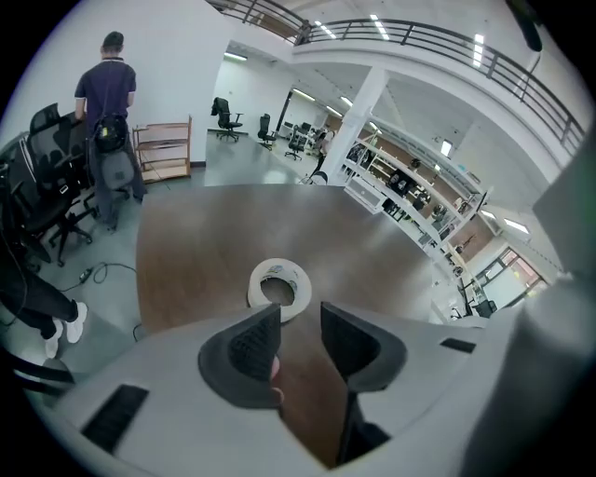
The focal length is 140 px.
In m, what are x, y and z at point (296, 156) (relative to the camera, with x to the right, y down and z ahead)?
(-0.159, -2.964, 4.789)

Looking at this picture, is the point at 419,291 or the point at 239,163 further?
the point at 239,163

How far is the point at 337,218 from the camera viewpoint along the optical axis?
593mm

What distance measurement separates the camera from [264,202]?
47.7cm

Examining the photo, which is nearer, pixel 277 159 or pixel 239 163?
pixel 239 163

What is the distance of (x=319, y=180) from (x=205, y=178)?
5.698 ft

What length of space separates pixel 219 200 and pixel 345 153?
7.817 feet

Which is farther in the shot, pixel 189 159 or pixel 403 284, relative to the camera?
pixel 189 159

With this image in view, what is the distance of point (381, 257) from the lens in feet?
1.687

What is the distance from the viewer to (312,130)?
5.488 m

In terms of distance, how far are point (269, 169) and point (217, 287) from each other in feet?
9.906

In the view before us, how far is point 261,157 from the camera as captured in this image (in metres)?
3.096

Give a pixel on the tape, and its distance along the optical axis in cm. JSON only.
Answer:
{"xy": [278, 287], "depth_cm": 28.2}

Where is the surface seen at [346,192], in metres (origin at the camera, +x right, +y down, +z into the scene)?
(0.307, -0.292, 0.892)

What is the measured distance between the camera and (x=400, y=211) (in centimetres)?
485.6

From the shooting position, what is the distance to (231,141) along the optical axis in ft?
10.762

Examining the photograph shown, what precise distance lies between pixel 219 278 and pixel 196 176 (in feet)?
7.017

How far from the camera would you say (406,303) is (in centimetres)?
38.9

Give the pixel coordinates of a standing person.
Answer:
(108, 102)
